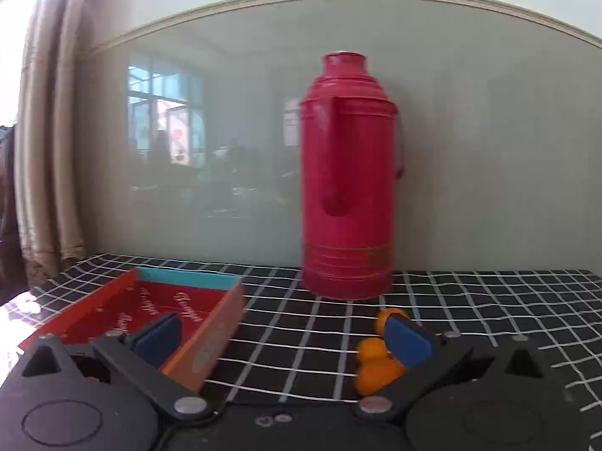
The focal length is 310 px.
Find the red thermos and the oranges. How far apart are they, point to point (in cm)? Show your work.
Red thermos: pixel (347, 192), depth ≈ 40.7 cm
Oranges: pixel (371, 365), depth ≈ 24.9 cm
Difference in the image plane ≈ 17.3 cm
Depth difference = 40.7 - 24.9 = 15.8 cm
Total distance = sqrt(difference in the image plane^2 + depth difference^2) = sqrt(17.3^2 + 15.8^2) = 23.4 cm
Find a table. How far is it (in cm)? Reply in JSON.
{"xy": [300, 335], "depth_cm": 36.0}
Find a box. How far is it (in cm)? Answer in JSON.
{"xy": [208, 326], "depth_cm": 28.2}
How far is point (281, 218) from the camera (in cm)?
59.3
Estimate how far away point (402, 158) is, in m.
0.51
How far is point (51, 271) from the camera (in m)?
0.60
